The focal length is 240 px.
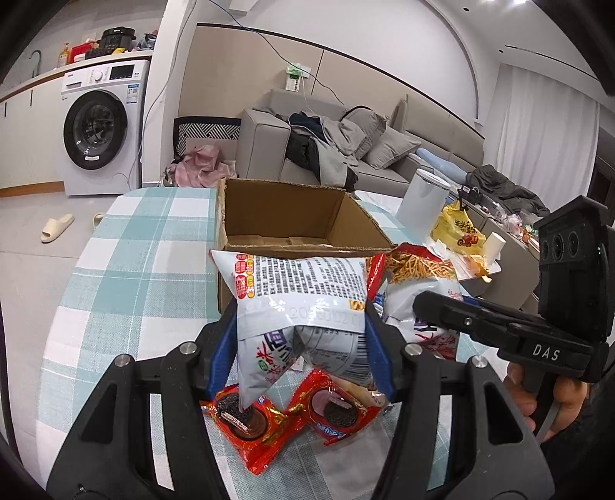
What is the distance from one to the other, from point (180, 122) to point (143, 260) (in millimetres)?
1801

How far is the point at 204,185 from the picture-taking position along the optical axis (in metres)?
1.626

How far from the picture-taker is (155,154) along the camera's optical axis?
1300mm

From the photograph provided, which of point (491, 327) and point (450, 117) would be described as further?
point (450, 117)

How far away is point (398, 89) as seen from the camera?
1998 millimetres

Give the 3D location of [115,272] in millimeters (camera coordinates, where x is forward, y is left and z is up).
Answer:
(293, 300, -50)

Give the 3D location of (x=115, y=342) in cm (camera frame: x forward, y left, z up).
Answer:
(20.9, 23.4, -12.7)

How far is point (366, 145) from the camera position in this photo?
1.864 metres

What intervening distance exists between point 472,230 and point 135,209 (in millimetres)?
1277

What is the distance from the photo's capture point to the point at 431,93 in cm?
215.0

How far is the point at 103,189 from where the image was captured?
4.089 feet

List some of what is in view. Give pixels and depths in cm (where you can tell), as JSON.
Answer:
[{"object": "washing machine", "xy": [102, 127]}, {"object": "worktop", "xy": [127, 239], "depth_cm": 36.2}, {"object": "grey sofa", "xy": [262, 145], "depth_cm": 142.0}, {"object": "grey-white noodle-snack bag", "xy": [300, 292], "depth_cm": 10.3}]

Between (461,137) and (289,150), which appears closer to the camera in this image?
(289,150)

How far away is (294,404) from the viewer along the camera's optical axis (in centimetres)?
20.2

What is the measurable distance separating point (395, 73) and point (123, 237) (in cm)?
271.4

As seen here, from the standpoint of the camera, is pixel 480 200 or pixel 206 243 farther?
pixel 480 200

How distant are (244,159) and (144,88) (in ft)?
2.987

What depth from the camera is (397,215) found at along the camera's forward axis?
95.6 centimetres
